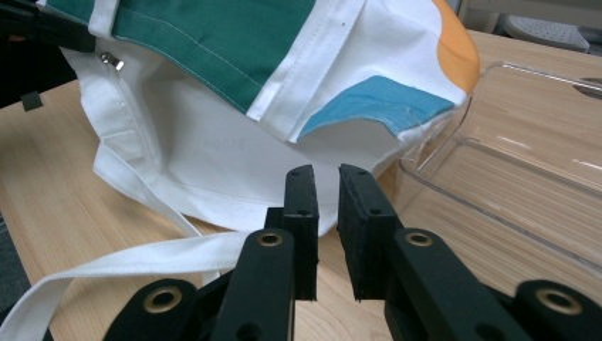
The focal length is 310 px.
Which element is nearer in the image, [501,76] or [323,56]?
[323,56]

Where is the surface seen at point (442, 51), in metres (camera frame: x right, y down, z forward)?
(0.095, -0.079, 0.205)

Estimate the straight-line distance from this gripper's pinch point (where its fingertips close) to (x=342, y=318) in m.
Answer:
0.115

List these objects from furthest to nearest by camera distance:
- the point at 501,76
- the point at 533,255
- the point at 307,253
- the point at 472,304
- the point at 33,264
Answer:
the point at 501,76, the point at 33,264, the point at 533,255, the point at 307,253, the point at 472,304

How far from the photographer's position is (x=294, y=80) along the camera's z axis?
0.213 meters

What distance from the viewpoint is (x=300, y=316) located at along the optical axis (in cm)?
19.1

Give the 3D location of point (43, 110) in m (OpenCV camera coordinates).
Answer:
(-0.327, -0.076, 0.390)

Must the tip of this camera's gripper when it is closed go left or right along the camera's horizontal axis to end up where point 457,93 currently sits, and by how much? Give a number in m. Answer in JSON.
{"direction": "right", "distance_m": 0.086}

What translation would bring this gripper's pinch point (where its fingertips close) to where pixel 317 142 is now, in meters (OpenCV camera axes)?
(0.003, -0.026, 0.112)

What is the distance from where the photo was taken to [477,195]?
249 mm

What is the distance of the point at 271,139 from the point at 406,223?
13.1 cm

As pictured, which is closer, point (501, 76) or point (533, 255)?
point (533, 255)

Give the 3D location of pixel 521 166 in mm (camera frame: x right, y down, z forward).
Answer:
(193, -3, 268)

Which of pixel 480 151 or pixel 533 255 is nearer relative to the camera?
pixel 533 255

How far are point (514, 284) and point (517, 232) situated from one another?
4.3 centimetres

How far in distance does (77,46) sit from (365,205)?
1.012 ft

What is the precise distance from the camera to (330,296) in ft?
0.653

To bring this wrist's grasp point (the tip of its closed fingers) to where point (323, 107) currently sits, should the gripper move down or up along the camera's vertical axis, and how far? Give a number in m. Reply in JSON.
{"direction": "up", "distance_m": 0.051}

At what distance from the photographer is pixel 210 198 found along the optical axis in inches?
10.19

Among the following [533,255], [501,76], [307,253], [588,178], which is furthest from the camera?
[501,76]

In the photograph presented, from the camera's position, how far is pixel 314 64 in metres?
0.216

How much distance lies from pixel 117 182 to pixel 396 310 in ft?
0.750

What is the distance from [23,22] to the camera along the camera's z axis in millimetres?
241

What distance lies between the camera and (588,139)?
28.7cm

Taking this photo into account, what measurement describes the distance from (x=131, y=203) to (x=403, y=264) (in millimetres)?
264

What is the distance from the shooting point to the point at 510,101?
0.336 m

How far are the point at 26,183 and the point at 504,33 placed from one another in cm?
212.7
